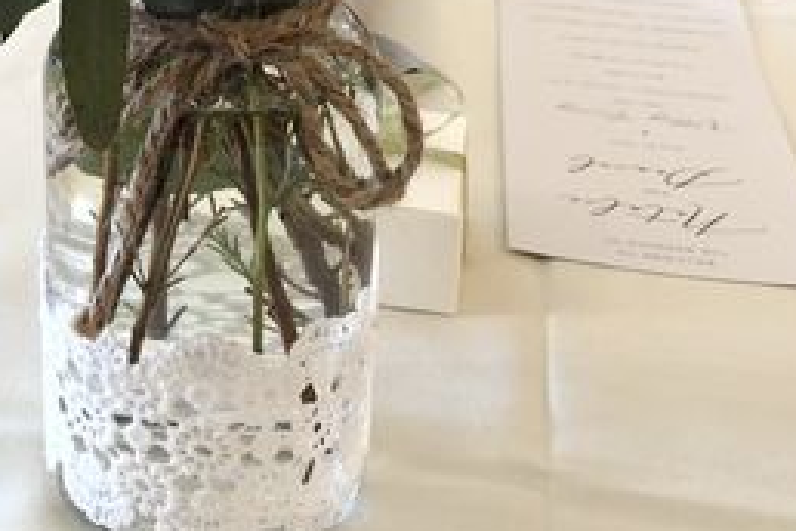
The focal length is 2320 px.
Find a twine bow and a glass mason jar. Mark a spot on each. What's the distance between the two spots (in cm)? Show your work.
Twine bow: pixel (276, 84), depth ≈ 58.6 cm
Glass mason jar: pixel (217, 251), depth ≈ 60.1 cm
Difference in the image plane ≈ 4.6 cm
Depth difference = 60.1 − 58.6 = 1.5 cm
Total distance = √(difference in the image plane² + depth difference²) = √(4.6² + 1.5²) = 4.8 cm
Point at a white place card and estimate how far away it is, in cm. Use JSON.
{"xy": [649, 131], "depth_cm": 84.9}
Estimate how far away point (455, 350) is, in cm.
71.2
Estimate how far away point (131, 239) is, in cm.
59.7
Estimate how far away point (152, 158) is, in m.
0.591
